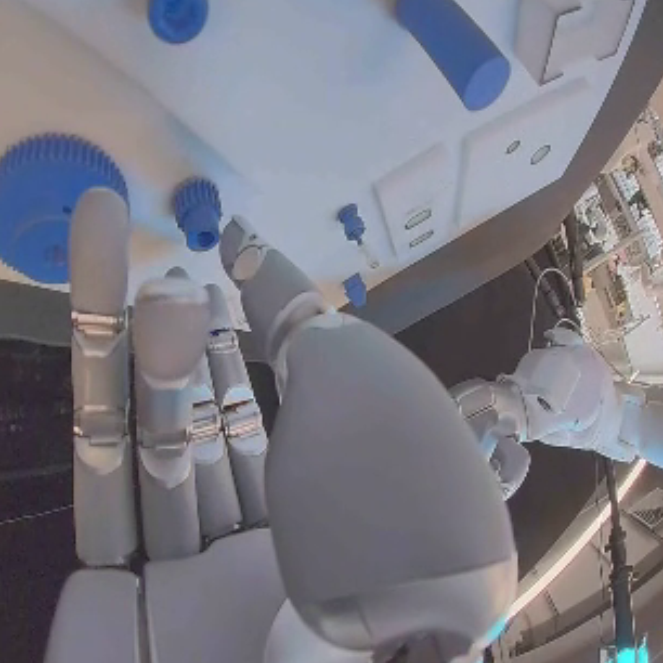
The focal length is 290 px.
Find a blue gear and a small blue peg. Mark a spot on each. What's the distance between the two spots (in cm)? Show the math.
Blue gear: pixel (55, 204), depth ≈ 7.7 cm
Small blue peg: pixel (198, 204), depth ≈ 11.4 cm
Difference in the image plane ≈ 4.4 cm
Depth difference = 11.4 - 7.7 = 3.7 cm
Distance = √(difference in the image plane² + depth difference²) = √(4.4² + 3.7²) = 5.7 cm
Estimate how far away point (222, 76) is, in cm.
7.7
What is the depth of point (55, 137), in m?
0.071
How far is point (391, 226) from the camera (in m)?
0.211
